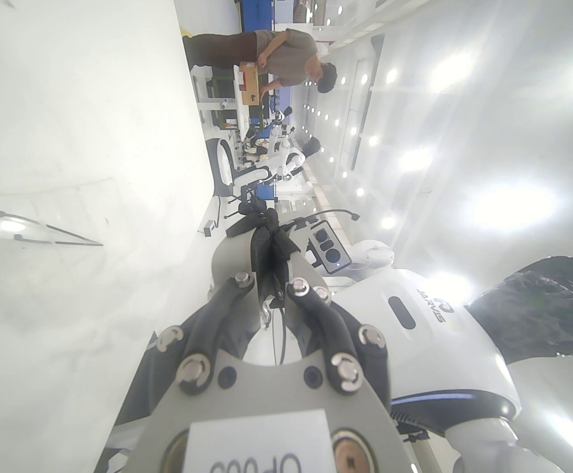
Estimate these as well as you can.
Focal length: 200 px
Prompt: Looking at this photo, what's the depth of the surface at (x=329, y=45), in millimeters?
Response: 5914 mm

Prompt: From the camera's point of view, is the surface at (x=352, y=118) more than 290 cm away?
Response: Yes

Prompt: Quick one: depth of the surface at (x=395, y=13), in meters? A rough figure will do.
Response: 4.32 m

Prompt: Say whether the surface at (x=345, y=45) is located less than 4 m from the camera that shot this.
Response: No

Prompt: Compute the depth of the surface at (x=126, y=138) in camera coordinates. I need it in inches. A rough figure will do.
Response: 12 in

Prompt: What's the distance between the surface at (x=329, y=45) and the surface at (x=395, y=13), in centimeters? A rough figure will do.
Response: 204 cm

